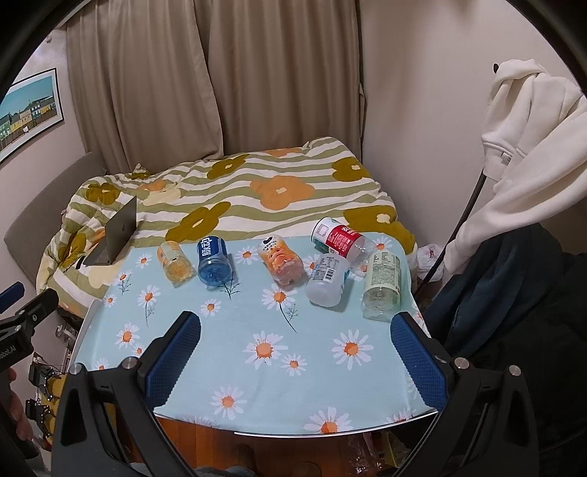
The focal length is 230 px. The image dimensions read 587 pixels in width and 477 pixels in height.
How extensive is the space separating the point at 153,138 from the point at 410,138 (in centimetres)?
171.4

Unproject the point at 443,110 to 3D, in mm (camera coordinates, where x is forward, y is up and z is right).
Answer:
(574, 517, 554)

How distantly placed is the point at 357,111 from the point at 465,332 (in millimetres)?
1464

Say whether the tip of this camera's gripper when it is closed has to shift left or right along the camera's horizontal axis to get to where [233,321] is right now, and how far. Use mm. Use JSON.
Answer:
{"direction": "left", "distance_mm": 105}

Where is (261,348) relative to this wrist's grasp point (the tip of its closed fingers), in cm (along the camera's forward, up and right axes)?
(20.0, -11.7, -5.3)

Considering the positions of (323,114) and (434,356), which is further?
(323,114)

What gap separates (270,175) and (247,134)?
0.60 metres

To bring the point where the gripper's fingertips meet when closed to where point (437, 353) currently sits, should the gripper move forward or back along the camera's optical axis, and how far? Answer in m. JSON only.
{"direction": "back", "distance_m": 0.057}

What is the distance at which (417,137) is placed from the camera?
79.1 centimetres

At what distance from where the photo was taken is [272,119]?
1380 millimetres

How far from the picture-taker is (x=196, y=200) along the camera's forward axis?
3.406 feet

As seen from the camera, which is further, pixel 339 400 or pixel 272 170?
pixel 272 170

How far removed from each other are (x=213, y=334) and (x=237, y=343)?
4.7 centimetres

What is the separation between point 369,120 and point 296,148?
0.54 metres

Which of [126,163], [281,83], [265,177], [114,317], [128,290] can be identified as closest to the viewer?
[114,317]

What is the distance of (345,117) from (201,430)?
1.74m

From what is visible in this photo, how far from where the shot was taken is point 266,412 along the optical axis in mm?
251

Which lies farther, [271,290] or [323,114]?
[323,114]

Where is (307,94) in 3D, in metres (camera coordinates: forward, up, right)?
(1.298, 1.084, 0.092)

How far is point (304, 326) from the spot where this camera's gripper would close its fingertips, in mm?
241

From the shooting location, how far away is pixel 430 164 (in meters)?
0.75

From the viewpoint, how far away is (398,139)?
3.126ft

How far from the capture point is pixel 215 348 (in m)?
0.33

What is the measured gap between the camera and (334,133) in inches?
58.46

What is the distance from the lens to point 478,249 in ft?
0.74

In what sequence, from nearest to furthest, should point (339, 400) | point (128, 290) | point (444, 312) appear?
point (339, 400) → point (444, 312) → point (128, 290)

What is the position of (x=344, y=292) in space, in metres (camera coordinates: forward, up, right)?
(0.395, -0.076, 0.091)
